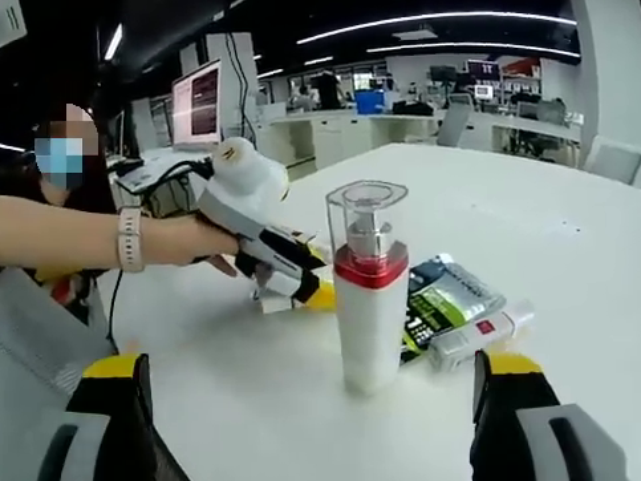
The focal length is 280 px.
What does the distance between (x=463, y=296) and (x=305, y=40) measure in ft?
18.903

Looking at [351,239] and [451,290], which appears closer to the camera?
[351,239]

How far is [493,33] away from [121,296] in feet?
20.105

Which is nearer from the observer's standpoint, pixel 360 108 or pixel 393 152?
pixel 393 152

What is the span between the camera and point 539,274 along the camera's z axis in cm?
29.1

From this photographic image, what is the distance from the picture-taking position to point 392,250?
15.6 centimetres

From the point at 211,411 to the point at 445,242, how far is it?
37.6 centimetres

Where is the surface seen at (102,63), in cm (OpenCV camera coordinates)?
(-115.7, -94.0, 92.5)

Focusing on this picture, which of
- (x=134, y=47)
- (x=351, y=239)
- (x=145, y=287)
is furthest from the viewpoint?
(x=134, y=47)

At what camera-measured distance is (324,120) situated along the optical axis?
9.111 feet

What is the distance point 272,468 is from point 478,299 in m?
0.264

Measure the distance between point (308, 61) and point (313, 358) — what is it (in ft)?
19.180

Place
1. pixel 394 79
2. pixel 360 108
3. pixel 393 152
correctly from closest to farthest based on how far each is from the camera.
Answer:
1. pixel 393 152
2. pixel 360 108
3. pixel 394 79

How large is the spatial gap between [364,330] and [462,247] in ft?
0.910

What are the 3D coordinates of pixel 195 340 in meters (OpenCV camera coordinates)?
(-0.139, 0.114, 0.279)

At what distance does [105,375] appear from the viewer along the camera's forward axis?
0.070m

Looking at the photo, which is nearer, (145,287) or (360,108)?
(145,287)

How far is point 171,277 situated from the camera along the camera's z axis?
402mm

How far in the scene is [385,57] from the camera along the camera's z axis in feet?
15.543

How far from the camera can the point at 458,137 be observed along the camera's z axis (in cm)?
170.4

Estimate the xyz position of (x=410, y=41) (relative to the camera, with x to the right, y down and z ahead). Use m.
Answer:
(1.850, -3.945, 4.378)

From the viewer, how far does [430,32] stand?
409.4 centimetres

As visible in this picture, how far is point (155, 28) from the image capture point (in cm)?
49.9
